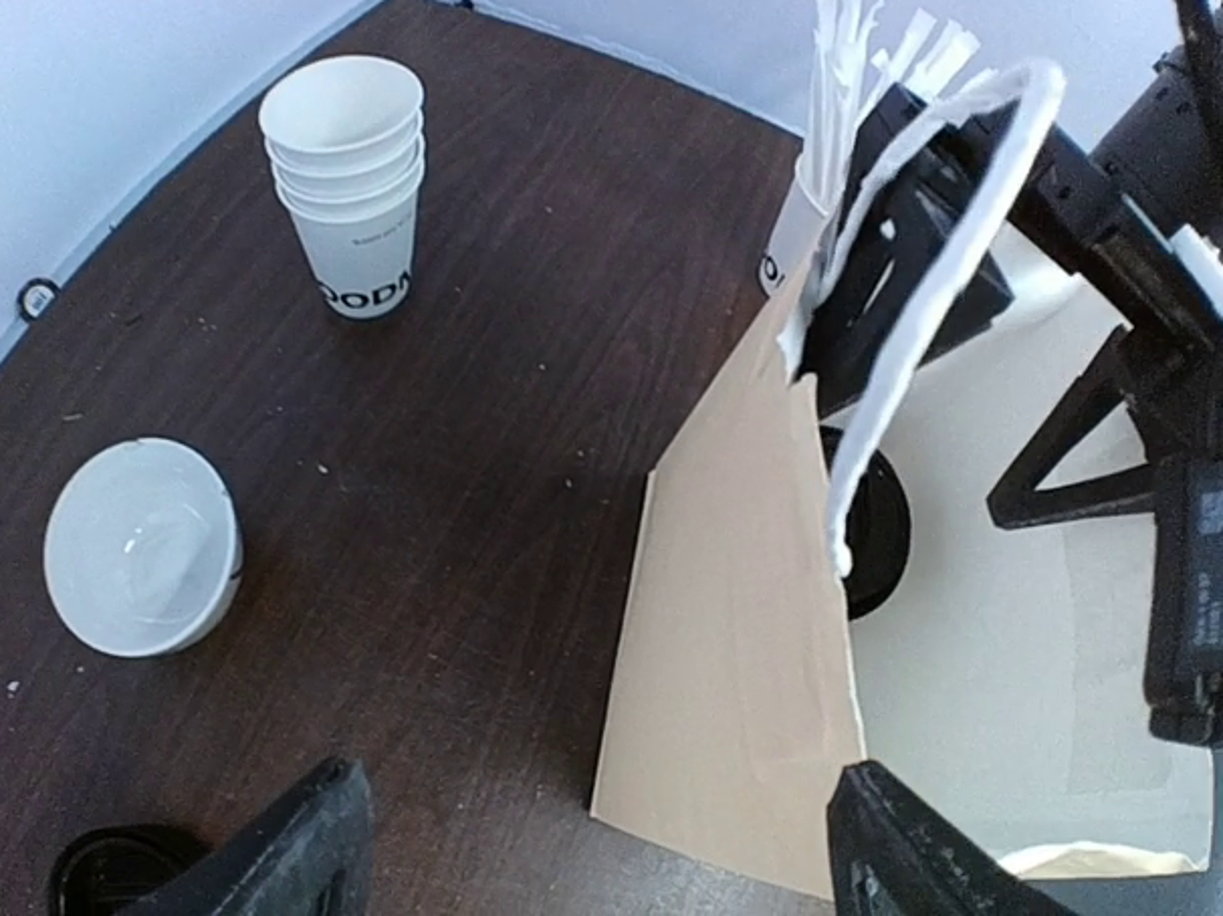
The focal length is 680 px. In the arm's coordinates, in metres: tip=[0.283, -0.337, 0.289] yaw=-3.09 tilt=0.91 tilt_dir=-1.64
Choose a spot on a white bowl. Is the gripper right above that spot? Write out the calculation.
White bowl: pixel (144, 537)
Going straight down, the gripper lands at: (524, 781)
Gap right in the picture ≈ -0.230 m
Gap up in the picture ≈ 0.110 m
Picture right, in the arm's axes = (cos(yaw), sin(yaw)) = (cos(-3.09), sin(-3.09)) = (-0.999, -0.052)
Picture up, in the arm's axes = (-sin(yaw), cos(yaw)) = (0.052, -0.999)
Move = gap right · picture right + gap up · picture up = -0.230 · (-0.999, -0.052) + 0.110 · (0.052, -0.999) = (0.235, -0.098) m
Target = tip + move = (0.283, -0.337) + (0.235, -0.098) = (0.518, -0.435) m
Length of the move = √(0.235² + (-0.098)²) = 0.255 m
Lined up (within 0.02 m)? 0.255 ≥ 0.02, so no
